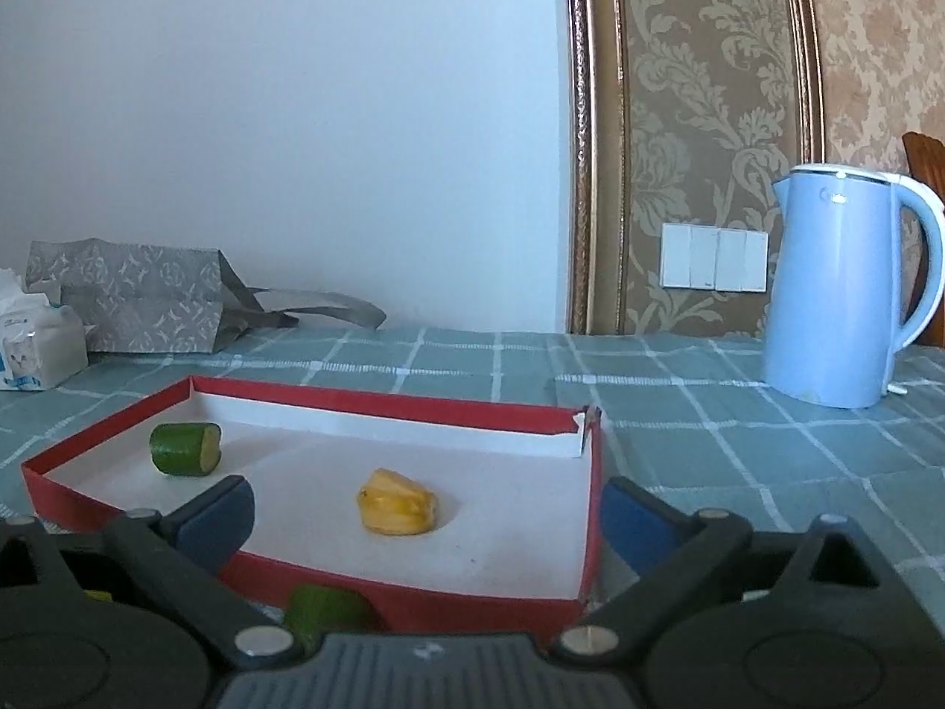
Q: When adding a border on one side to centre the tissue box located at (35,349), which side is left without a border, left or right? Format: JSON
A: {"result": "right"}
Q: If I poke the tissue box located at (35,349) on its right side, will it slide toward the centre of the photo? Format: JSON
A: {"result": "no"}
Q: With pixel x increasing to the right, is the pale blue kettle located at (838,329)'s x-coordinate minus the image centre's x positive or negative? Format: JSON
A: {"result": "positive"}
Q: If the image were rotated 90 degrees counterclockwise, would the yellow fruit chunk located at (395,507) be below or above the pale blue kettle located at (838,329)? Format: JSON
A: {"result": "below"}
